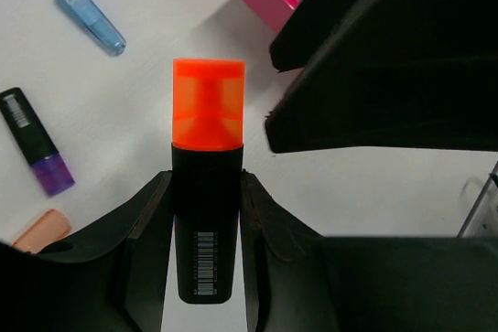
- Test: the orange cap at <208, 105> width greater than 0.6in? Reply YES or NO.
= YES.
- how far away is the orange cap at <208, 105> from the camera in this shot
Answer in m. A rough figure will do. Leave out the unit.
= 0.13
